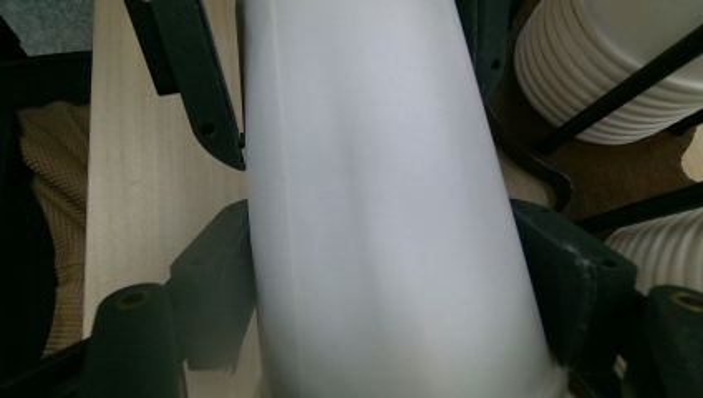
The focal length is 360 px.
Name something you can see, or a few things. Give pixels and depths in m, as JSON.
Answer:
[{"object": "white cup", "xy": [382, 206], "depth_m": 0.060}]

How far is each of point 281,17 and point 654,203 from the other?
118mm

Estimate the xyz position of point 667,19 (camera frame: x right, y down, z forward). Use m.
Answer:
(0.093, -0.053, 0.105)

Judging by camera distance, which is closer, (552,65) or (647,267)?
(647,267)

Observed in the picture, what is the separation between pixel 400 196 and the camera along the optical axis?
0.197ft

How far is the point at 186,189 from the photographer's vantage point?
0.152 metres

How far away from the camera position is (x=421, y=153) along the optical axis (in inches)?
2.45

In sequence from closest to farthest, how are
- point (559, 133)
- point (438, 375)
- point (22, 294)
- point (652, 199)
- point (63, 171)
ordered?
point (438, 375) < point (652, 199) < point (559, 133) < point (22, 294) < point (63, 171)

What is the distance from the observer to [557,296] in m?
0.067

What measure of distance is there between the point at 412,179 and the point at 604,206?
0.131 metres

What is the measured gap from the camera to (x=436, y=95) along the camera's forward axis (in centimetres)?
6.6

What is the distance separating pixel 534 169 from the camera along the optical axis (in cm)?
15.9

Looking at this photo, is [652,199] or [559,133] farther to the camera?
[559,133]

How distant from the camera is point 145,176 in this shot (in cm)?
15.3

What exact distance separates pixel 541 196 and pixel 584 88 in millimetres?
48

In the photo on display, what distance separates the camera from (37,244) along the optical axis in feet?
0.697

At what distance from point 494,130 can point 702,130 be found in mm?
103

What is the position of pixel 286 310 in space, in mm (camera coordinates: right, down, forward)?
(-11, 19, 61)
